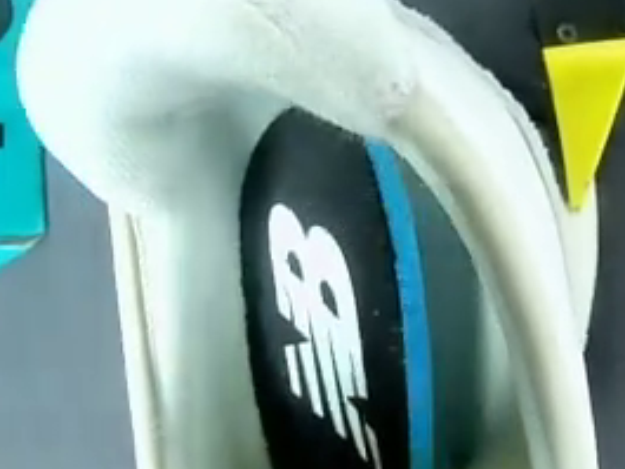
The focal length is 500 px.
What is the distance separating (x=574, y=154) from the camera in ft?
0.294

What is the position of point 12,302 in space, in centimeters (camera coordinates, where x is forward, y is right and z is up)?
(28.0, -19.7, -3.5)

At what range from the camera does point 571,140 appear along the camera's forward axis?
89 mm

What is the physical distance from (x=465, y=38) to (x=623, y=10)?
65mm

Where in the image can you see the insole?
(319, 321)

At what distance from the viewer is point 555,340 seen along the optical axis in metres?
0.069

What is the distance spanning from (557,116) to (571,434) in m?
0.061

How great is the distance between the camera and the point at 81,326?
0.772ft

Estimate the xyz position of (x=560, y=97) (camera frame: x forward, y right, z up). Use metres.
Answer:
(0.087, 0.047, 0.029)

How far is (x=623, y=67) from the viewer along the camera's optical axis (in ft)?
0.259

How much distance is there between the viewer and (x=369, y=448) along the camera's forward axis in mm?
108

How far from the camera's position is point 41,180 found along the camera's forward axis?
0.828 feet

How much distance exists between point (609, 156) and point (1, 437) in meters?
0.424

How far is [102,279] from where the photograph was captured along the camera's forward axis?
8.80 inches

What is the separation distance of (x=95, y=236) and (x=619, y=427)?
0.750ft
